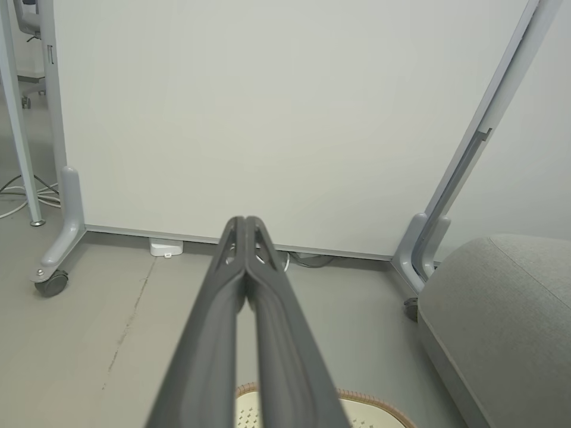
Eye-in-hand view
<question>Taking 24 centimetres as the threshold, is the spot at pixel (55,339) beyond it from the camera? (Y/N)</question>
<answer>Y</answer>
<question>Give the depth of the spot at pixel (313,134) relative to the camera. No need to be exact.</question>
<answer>71 centimetres</answer>
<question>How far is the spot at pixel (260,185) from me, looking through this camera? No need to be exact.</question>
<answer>76 centimetres</answer>
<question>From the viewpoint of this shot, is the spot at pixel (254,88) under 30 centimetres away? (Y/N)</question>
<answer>N</answer>
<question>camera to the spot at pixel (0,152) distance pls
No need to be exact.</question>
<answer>114 centimetres</answer>
